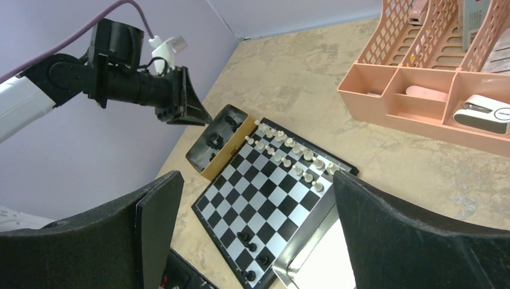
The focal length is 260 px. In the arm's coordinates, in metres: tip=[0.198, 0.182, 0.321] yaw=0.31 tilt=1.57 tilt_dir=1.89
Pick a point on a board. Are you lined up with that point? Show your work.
Board: pixel (257, 201)
Going straight down, the gripper lands at: (384, 276)
Offset right in the image ≈ -0.198 m
Offset up in the image ≈ 0.162 m
Image right, in the arm's axes = (cos(yaw), sin(yaw)) = (cos(0.31), sin(0.31)) = (0.952, 0.305)
Image up, in the arm's axes = (-sin(yaw), cos(yaw)) = (-0.305, 0.952)
Move = offset right × image right + offset up × image up = -0.198 × (0.952, 0.305) + 0.162 × (-0.305, 0.952) = (-0.238, 0.094) m
Goal = tip + move = (0.198, 0.182) + (-0.238, 0.094) = (-0.040, 0.276) m
Distance to move = √((-0.238)² + 0.094²) = 0.256 m
Lined up (within 0.02 m)? 0.256 ≥ 0.02, so no
